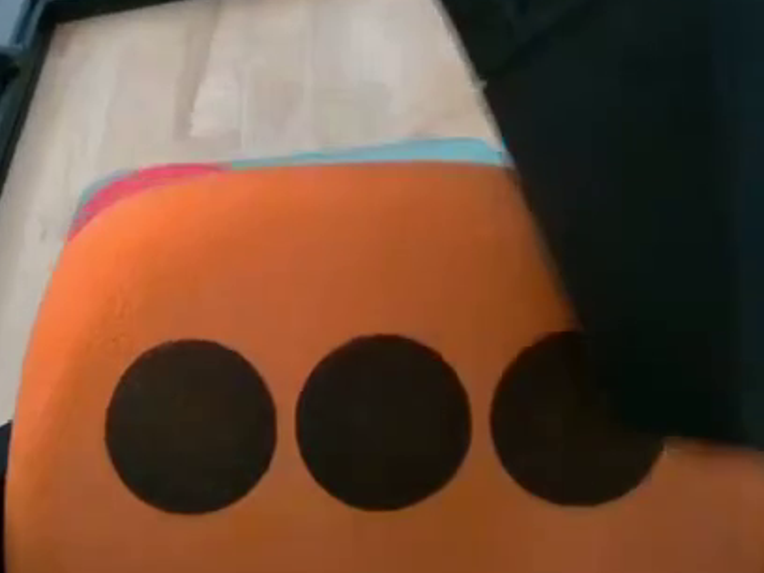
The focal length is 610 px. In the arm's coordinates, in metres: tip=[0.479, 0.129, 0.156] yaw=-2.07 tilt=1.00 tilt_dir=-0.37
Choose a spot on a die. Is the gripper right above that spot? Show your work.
Die: pixel (386, 392)
Spot straight below the gripper: (353, 391)
Offset right in the picture: about 0.007 m
Offset up in the picture: about -0.022 m
Picture right, in the arm's axes = (cos(yaw), sin(yaw)) = (cos(-2.07), sin(-2.07)) = (-0.479, -0.878)
Picture up, in the arm's axes = (-sin(yaw), cos(yaw)) = (0.878, -0.479)
Move = offset right * picture right + offset up * picture up = 0.007 * (-0.479, -0.878) + (-0.022) * (0.878, -0.479) = (-0.023, 0.004) m
Goal = tip + move = (0.479, 0.129) + (-0.023, 0.004) = (0.456, 0.133) m
Length of the move = sqrt((-0.023)^2 + 0.004^2) = 0.023 m
Lined up (within 0.02 m)? 0.023 >= 0.02, so no
